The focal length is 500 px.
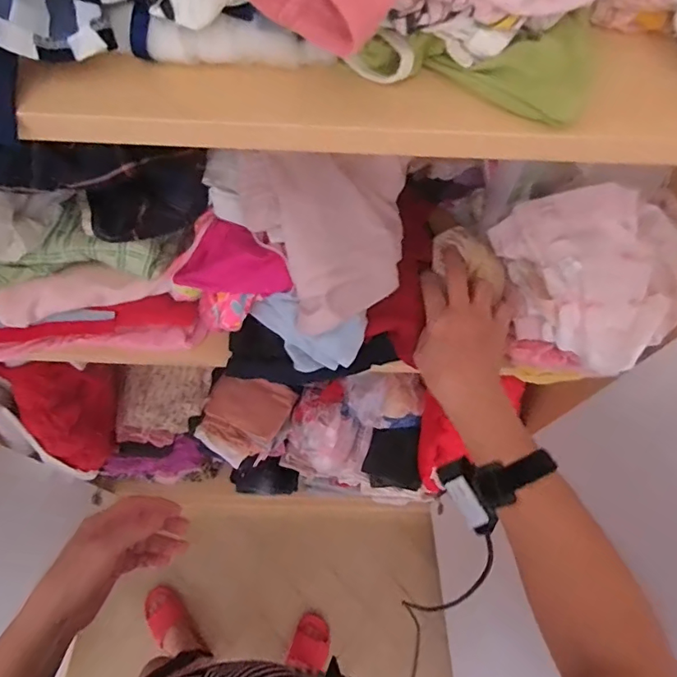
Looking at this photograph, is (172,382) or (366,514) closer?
(172,382)

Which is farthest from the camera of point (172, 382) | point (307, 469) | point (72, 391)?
point (307, 469)

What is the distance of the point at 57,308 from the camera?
50.0 cm

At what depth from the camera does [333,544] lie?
1432mm

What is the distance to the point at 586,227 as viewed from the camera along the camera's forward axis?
485 millimetres

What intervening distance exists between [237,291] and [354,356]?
13.4 centimetres

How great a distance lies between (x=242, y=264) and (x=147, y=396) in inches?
31.19

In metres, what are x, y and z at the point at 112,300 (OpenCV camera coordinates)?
(-0.230, -0.039, 0.511)

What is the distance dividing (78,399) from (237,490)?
1.936 feet

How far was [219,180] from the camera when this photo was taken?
1.527ft

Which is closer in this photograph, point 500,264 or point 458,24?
point 458,24

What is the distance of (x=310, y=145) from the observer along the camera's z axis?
0.913 feet

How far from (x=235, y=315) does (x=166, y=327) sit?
10.2 cm

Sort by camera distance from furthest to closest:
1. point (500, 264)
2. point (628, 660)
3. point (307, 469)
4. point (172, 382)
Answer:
point (307, 469) > point (172, 382) > point (500, 264) > point (628, 660)

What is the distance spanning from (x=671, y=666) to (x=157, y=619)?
132.1 cm

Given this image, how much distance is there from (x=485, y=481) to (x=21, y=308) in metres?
0.47

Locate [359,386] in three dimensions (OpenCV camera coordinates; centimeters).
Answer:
(5.2, 11.9, 123.5)

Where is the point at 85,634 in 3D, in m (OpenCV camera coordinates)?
(-0.626, 0.734, 1.239)

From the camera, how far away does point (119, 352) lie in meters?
0.55

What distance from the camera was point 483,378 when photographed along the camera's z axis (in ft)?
1.52

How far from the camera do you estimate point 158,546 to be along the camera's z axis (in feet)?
1.69

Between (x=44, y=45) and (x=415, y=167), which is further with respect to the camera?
(x=415, y=167)

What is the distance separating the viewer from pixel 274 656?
1.39 meters
